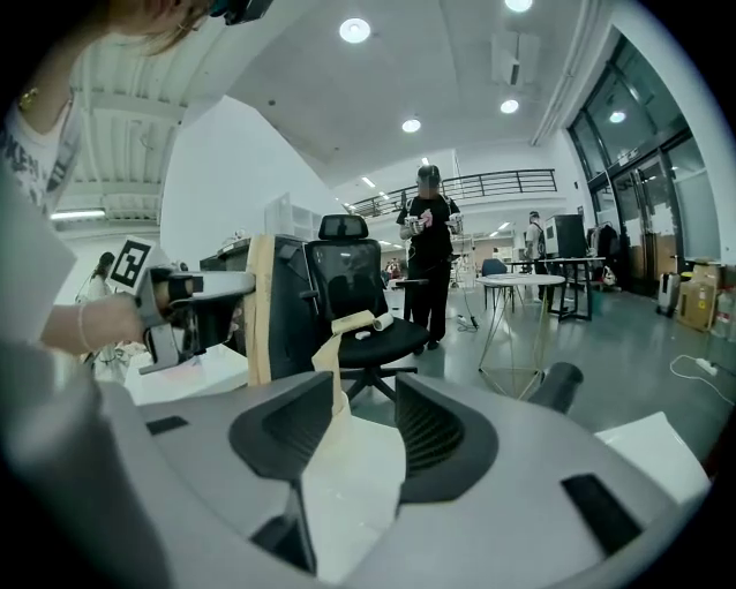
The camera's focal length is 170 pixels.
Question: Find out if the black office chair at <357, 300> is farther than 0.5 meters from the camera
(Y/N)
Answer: Y

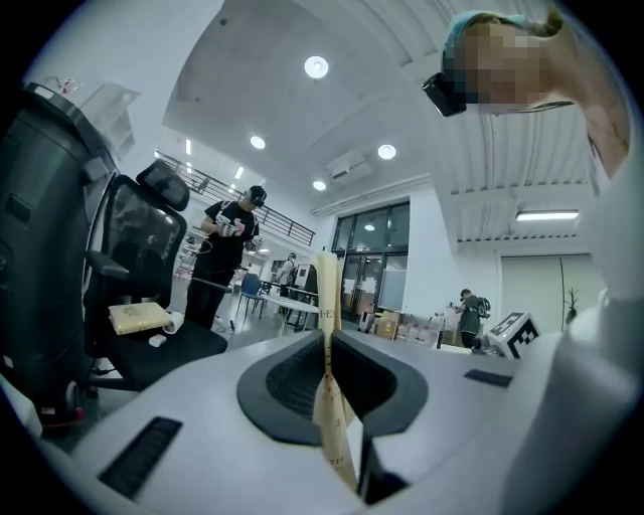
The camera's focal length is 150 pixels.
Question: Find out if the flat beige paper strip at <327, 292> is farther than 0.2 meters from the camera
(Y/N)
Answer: N

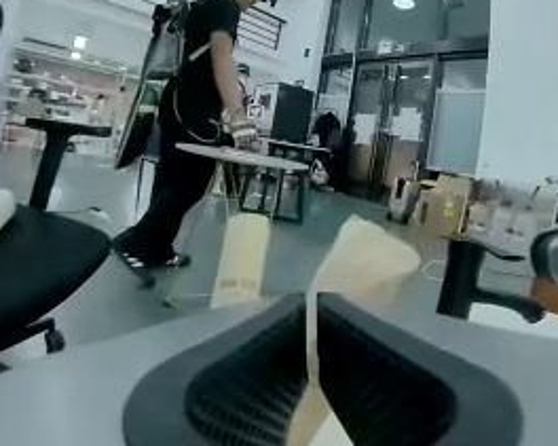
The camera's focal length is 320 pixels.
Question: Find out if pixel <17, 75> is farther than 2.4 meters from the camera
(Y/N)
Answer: Y

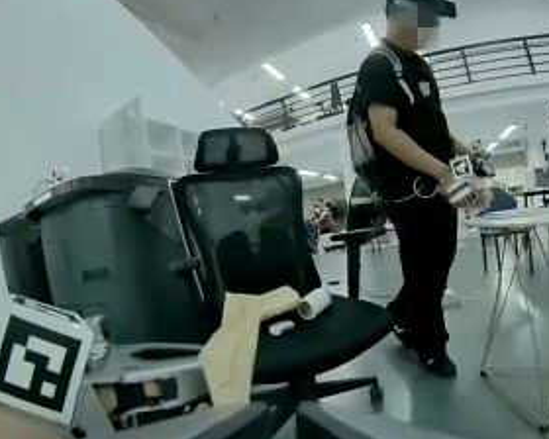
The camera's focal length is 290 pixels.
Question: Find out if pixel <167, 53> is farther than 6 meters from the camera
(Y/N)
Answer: N

